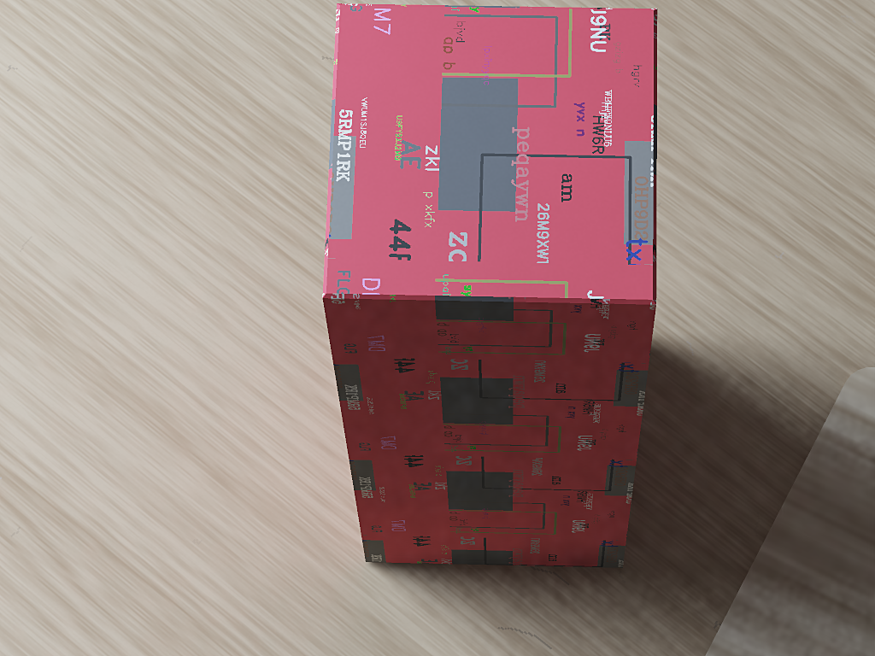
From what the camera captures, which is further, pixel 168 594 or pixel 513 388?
pixel 168 594

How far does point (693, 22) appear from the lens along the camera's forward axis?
850 millimetres

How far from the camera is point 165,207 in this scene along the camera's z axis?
0.832 m

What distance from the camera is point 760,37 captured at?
848 millimetres

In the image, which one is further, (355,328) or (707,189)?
(707,189)

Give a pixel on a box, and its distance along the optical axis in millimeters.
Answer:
[492, 276], 610 millimeters

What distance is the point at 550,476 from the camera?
71.7 cm

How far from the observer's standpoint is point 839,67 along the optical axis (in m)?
0.843

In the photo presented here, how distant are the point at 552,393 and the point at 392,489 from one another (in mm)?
84

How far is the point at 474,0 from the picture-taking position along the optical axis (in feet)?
2.802

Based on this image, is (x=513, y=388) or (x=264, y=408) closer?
(x=513, y=388)

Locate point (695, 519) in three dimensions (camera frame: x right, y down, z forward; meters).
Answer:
(0.071, 0.053, 0.794)

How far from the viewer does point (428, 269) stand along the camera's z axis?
0.610 m

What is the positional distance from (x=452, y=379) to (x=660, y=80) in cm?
21.6

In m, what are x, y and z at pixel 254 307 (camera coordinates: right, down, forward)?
(-0.052, -0.006, 0.820)

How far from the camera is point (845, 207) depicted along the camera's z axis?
0.827m

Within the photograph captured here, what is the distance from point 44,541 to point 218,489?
0.050 m

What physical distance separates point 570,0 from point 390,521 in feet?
0.605
